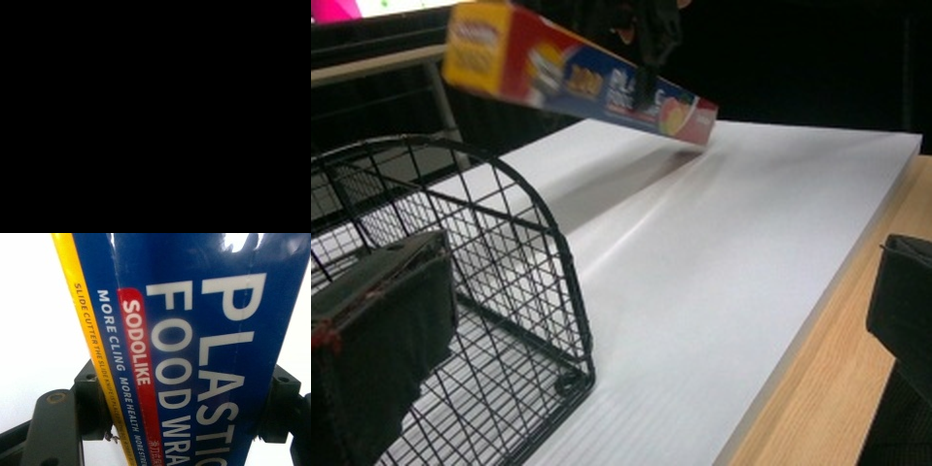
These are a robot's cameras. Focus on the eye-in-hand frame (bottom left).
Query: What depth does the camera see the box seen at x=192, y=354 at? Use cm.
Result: 5.9
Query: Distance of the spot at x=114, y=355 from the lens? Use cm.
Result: 5.8
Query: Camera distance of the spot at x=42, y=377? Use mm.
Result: 196
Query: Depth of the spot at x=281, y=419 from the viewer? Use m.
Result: 0.075
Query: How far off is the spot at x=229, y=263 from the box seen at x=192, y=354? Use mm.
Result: 24
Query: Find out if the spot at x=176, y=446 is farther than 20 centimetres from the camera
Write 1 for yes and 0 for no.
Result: 0
